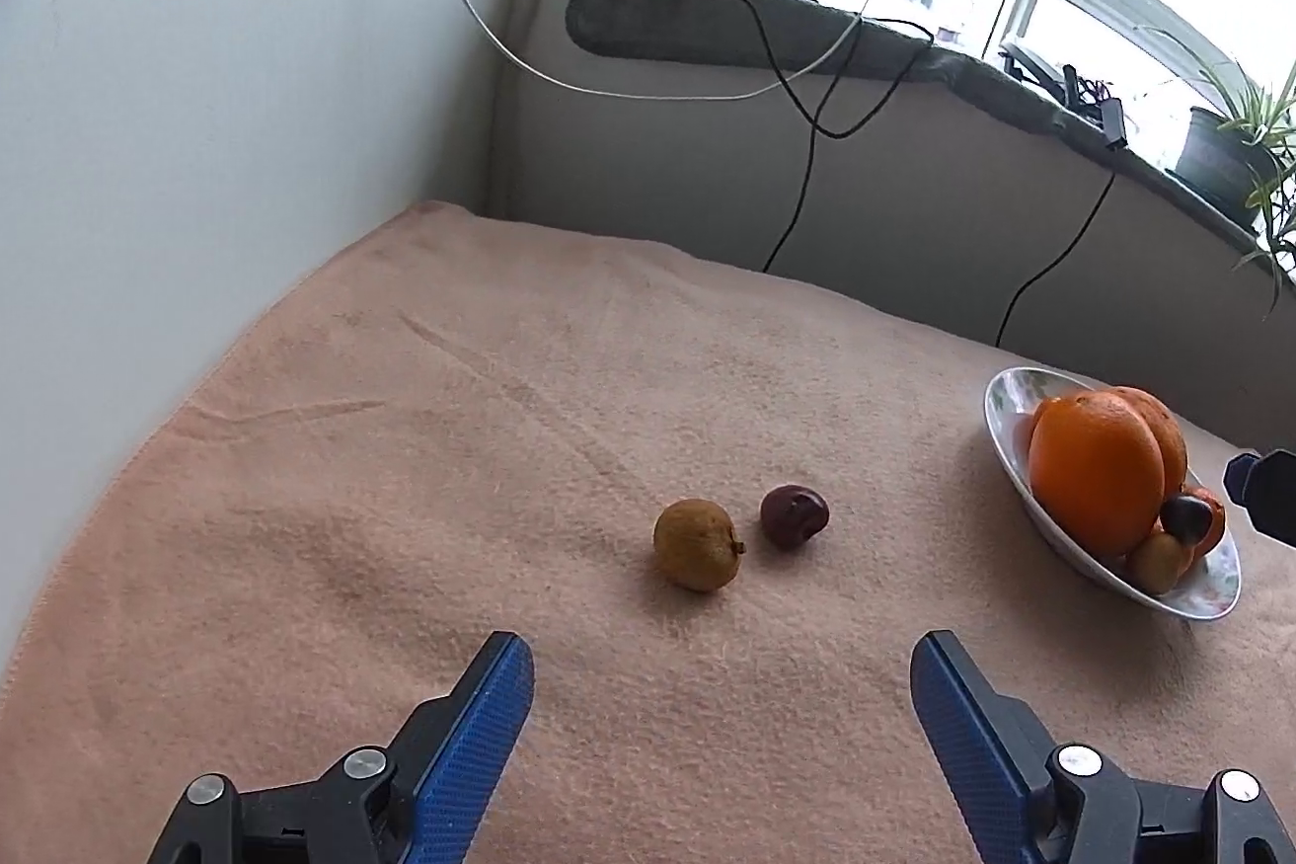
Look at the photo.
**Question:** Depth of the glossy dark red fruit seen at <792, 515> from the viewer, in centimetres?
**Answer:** 21.2 cm

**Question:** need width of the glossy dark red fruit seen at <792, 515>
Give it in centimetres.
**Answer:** 2.5 cm

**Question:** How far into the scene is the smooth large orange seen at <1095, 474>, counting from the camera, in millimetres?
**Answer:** 215 mm

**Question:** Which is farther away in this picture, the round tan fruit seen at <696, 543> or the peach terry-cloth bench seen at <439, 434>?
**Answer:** the peach terry-cloth bench

